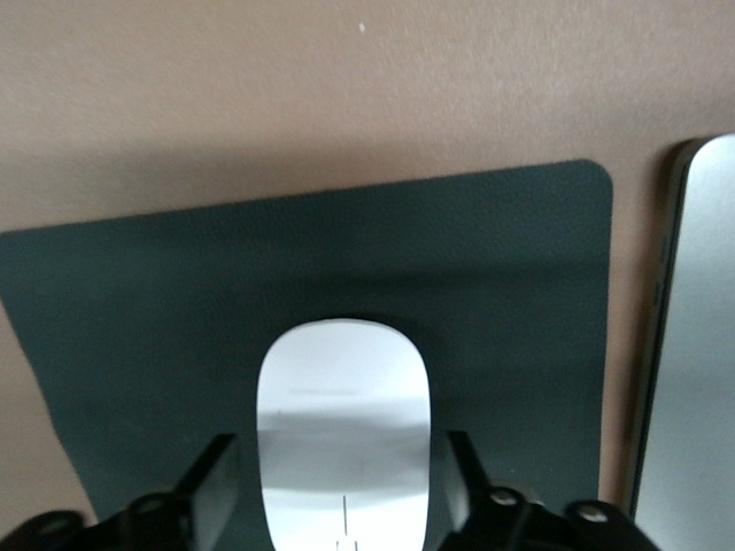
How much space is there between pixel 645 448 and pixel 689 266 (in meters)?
0.071

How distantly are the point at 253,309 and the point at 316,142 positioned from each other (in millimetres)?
61

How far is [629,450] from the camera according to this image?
0.174 metres

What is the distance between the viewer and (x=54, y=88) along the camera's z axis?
0.135 m

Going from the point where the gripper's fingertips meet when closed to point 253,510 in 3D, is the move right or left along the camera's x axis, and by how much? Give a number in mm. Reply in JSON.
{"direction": "left", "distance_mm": 39}

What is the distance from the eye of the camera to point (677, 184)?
0.452ft

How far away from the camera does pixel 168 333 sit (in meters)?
0.160

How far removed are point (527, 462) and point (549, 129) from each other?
0.125m

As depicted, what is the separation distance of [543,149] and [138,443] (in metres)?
0.184

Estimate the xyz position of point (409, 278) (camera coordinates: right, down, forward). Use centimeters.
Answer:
(1.3, -0.1, 15.2)

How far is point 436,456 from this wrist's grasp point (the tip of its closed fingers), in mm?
38

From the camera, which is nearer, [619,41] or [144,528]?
[144,528]

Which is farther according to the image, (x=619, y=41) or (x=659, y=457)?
(x=659, y=457)

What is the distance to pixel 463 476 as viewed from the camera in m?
0.126

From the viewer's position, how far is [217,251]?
15.0 cm

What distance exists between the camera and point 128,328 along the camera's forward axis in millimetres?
160

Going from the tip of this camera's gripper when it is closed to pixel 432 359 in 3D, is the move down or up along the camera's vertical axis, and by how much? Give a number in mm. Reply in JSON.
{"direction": "up", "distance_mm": 33}

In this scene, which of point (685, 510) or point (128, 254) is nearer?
point (128, 254)

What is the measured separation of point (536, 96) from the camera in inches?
5.24

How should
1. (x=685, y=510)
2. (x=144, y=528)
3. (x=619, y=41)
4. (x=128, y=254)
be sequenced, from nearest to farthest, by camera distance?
(x=144, y=528) → (x=619, y=41) → (x=128, y=254) → (x=685, y=510)

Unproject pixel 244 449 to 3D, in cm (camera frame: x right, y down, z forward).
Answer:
(-5.0, 6.7, 17.5)

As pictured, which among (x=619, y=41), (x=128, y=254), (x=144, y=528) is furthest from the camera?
(x=128, y=254)

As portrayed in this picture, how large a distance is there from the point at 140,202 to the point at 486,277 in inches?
4.63

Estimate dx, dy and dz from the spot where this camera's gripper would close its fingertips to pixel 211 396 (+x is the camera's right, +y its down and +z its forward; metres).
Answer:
(-0.050, -0.018, 0.004)

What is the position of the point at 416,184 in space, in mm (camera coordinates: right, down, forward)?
(14, -31, 142)

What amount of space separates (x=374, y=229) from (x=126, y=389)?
0.369ft

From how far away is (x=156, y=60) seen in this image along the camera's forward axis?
0.132 meters
